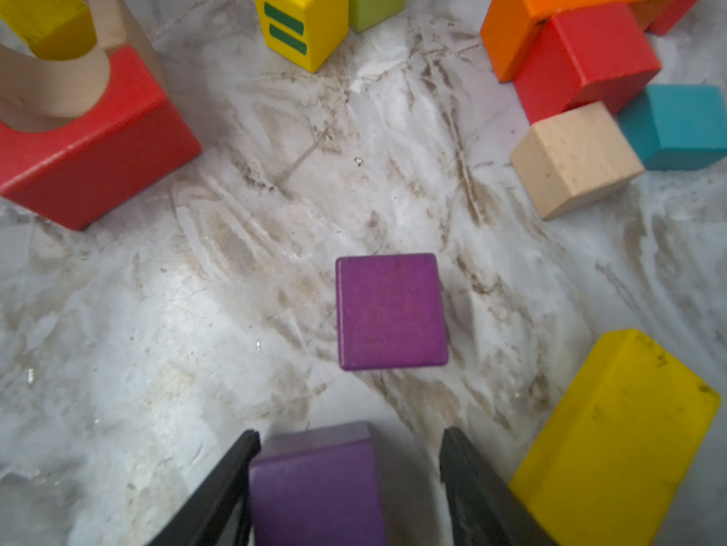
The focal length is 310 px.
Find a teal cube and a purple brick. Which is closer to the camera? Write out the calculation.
Teal cube: pixel (682, 125), depth ≈ 11.6 cm
Purple brick: pixel (319, 492), depth ≈ 7.2 cm
Compare the depths: 7.2 < 11.6
Closer to the camera: purple brick
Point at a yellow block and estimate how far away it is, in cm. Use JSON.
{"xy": [616, 435], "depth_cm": 8.8}
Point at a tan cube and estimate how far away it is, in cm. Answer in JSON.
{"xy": [579, 156], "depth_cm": 10.6}
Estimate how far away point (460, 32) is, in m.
0.146
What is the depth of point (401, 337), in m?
0.081
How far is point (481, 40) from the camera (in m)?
0.145
